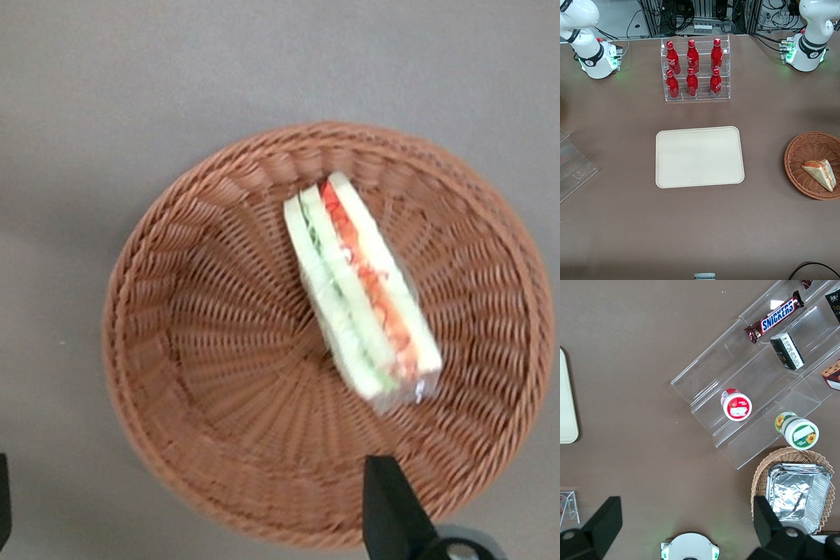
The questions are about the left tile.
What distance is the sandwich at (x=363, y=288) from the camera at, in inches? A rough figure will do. 14 inches
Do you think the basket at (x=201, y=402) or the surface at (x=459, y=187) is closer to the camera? the surface at (x=459, y=187)
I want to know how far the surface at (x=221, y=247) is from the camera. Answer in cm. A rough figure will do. 42 centimeters
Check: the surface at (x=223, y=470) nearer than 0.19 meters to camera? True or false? false
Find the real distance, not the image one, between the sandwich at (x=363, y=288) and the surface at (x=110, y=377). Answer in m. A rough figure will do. 0.18 meters
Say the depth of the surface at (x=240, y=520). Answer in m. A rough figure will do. 0.43 meters
